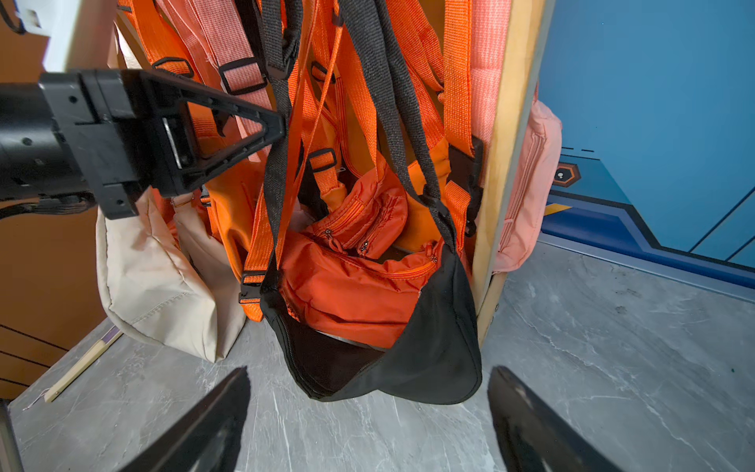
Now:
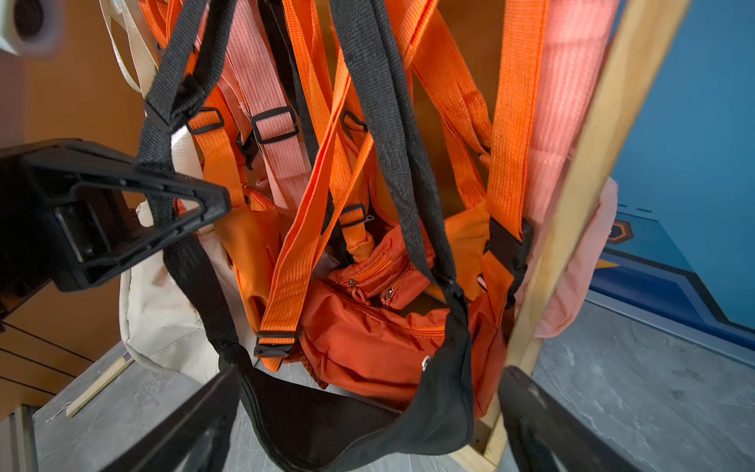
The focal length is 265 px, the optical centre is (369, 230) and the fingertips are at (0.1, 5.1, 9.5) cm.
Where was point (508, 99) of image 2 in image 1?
[452, 19]
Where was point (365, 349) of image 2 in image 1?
[345, 295]
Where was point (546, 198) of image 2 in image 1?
[491, 114]
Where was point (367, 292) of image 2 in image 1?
[343, 242]
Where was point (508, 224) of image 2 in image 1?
[462, 145]
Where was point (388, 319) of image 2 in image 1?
[365, 266]
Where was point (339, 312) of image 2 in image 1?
[319, 260]
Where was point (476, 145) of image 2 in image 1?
[433, 82]
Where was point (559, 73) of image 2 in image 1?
out of view
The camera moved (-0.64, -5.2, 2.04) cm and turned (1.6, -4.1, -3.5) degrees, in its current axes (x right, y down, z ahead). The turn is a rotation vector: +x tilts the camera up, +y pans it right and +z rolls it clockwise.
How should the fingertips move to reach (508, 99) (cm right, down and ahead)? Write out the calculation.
In image 1: (452, 19)
Lens distortion: small, but non-square pixels can throw off triangulation
Depth ≈ 16.4 cm
Right of the camera ≈ 8.6 cm
Down from the camera ≈ -7.6 cm
From the fingertips = (right, down, depth) − fingertips = (8.6, -7.6, 16.4) − (0.1, 5.1, 9.5) = (8.5, -12.7, 6.9) cm
Would closing now pinch that exact spot? no
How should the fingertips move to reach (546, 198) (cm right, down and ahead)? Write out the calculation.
In image 1: (491, 114)
Lens distortion: small, but non-square pixels can throw off triangulation
Depth ≈ 17.5 cm
Right of the camera ≈ 11.8 cm
Down from the camera ≈ -2.0 cm
From the fingertips = (right, down, depth) − fingertips = (11.8, -2.0, 17.5) − (0.1, 5.1, 9.5) = (11.7, -7.1, 8.0) cm
Would closing now pinch that exact spot? no
